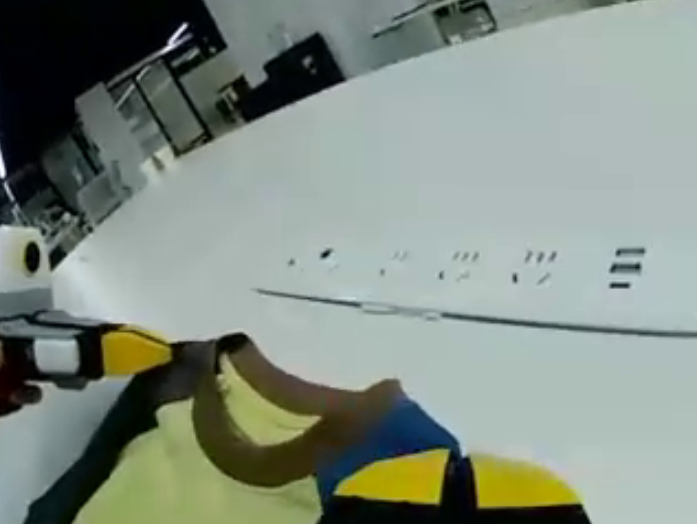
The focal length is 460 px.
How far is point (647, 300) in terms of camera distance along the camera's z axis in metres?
0.152

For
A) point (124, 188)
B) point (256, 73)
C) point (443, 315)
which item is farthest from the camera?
point (124, 188)

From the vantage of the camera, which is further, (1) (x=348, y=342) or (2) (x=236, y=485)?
(1) (x=348, y=342)

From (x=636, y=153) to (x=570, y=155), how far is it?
0.046m

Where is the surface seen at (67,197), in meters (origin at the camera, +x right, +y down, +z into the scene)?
(-3.632, -0.734, 5.068)

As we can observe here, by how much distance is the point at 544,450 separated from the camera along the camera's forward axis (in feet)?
0.438

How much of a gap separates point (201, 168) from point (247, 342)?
2.867 ft

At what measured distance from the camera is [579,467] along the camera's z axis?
12.1 centimetres

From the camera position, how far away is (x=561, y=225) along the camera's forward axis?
21.7 centimetres

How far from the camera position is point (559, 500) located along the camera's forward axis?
78mm

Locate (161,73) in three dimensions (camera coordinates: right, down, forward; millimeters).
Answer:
(-2588, -2380, 5440)

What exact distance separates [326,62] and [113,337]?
254.1cm

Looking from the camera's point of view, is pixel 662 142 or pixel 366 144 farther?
pixel 366 144

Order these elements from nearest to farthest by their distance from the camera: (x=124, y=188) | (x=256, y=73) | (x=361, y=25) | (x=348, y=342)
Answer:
(x=348, y=342), (x=361, y=25), (x=256, y=73), (x=124, y=188)

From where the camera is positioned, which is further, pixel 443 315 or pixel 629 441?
pixel 443 315

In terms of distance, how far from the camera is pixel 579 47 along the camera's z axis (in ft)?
1.415

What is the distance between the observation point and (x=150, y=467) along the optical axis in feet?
0.741

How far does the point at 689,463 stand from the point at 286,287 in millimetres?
272

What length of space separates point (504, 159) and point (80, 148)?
6293mm

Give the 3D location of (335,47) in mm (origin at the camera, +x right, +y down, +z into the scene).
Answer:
(-122, -1248, 2527)

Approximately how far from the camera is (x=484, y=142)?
348 mm

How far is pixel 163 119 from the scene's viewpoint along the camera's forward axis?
5.580m

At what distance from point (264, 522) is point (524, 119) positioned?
0.334m
